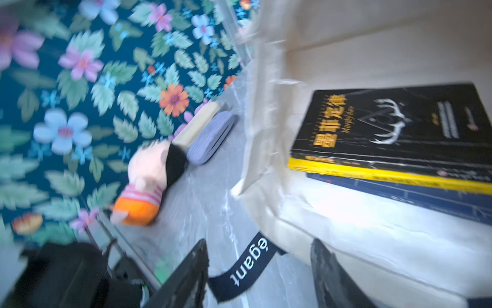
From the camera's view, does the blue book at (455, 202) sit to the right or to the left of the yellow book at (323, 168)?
right

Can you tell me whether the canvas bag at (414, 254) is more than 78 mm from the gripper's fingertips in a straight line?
Yes.

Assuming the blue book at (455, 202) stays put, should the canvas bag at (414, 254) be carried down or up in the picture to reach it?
up

